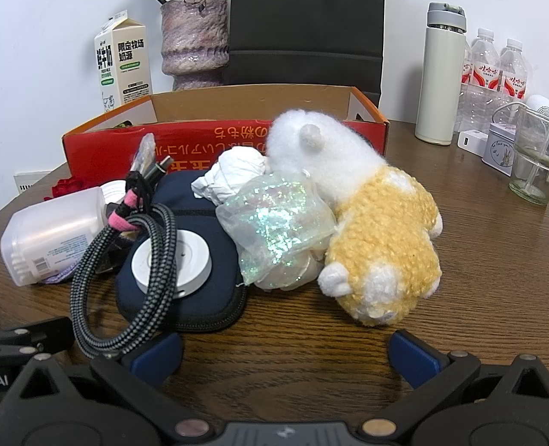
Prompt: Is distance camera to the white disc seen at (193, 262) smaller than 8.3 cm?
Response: No

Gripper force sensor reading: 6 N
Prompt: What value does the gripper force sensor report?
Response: 6 N

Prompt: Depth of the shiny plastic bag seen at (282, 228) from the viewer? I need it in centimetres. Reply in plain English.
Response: Around 14.3 cm.

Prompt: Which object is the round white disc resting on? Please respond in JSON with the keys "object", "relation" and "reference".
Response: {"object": "round white disc", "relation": "on", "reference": "dark blue case"}

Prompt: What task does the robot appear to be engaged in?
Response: Sorting or tidying tabletop items

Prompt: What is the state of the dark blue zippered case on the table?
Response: The case is shut.

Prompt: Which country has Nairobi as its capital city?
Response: Kenya

